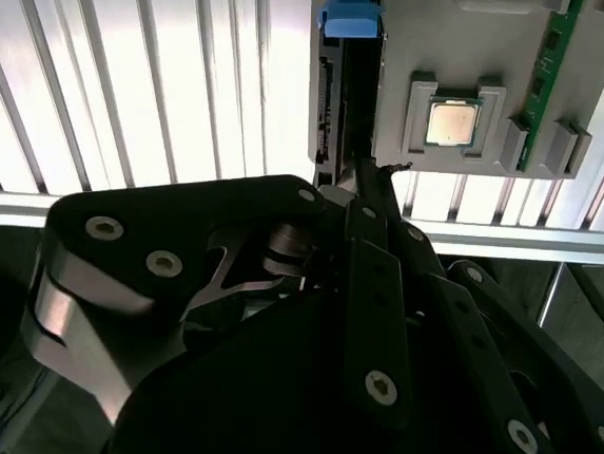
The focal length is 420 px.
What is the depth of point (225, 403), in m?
0.059
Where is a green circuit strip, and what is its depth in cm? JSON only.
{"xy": [558, 57], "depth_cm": 25.7}
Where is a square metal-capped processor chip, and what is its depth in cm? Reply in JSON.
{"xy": [455, 121], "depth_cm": 29.4}
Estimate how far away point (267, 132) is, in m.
0.325
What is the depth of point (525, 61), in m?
0.281
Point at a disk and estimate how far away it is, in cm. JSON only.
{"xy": [341, 91], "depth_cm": 15.0}
